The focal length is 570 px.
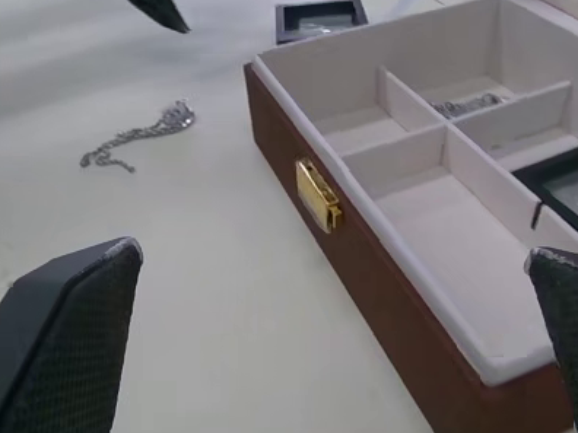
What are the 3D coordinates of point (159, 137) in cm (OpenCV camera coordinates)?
(-8.1, -4.9, 35.8)

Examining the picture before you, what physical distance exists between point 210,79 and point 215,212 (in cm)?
14.7

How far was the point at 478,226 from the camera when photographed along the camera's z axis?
10.46 inches

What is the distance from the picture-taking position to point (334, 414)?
211mm

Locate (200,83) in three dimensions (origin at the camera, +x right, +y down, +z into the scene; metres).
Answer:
(-0.063, -0.094, 0.405)

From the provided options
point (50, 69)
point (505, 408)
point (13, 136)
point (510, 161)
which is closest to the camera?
point (505, 408)

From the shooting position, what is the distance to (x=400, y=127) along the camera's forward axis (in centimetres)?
33.4

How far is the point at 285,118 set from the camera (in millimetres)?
274

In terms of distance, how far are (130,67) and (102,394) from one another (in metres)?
0.39

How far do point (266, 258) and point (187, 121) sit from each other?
0.436ft

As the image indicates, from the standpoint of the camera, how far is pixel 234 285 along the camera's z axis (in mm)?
261

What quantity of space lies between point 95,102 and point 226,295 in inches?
8.24

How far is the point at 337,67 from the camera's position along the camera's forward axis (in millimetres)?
322

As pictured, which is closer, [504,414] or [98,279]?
[98,279]

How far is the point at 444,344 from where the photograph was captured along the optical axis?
0.572 ft

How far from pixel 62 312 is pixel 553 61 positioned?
32.5 cm

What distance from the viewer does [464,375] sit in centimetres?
16.6

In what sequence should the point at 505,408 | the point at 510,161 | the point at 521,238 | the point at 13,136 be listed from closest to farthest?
the point at 505,408 → the point at 521,238 → the point at 510,161 → the point at 13,136

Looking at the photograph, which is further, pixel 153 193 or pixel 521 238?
pixel 153 193

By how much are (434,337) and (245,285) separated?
105 mm

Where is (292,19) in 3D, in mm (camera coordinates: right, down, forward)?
(3, -154, 444)

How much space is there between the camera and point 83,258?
0.08 metres

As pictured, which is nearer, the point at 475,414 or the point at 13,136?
the point at 475,414
